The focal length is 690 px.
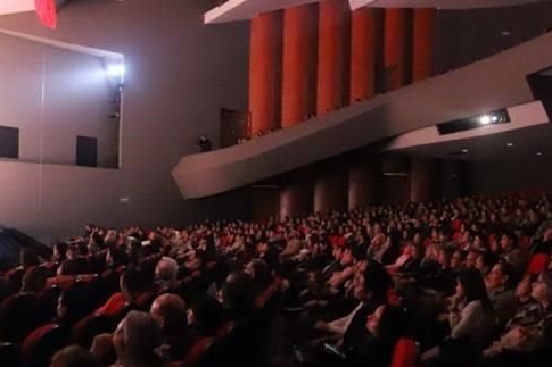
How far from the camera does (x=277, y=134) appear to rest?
50.2 feet

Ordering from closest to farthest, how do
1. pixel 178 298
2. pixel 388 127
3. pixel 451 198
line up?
pixel 178 298, pixel 388 127, pixel 451 198

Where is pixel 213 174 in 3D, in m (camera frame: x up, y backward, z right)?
(0.20, -15.53, -1.42)

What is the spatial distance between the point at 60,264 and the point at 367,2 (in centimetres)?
1300

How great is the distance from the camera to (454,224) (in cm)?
1043

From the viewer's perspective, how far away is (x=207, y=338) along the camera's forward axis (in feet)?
10.2

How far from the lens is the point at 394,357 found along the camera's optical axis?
9.06 feet

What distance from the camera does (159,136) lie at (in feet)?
53.5

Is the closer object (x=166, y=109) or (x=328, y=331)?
(x=328, y=331)

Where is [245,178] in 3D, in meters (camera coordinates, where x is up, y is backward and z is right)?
(0.10, -15.33, -0.69)

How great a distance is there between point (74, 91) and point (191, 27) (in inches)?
141

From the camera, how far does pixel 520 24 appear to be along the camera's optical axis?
17165 mm

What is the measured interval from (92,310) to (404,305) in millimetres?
1897

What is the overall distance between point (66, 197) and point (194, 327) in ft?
38.3

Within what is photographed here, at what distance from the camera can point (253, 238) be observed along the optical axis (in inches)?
403

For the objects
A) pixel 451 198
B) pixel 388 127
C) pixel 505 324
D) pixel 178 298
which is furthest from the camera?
pixel 451 198

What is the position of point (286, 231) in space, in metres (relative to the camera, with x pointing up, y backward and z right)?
(-0.83, -11.84, 0.17)

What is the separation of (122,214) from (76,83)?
10.0 ft

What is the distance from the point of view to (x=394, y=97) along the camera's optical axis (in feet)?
47.5

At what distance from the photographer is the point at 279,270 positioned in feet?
20.5

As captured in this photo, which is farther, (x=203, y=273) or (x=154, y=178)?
(x=154, y=178)

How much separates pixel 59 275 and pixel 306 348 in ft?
9.04

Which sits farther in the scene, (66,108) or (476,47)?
(476,47)
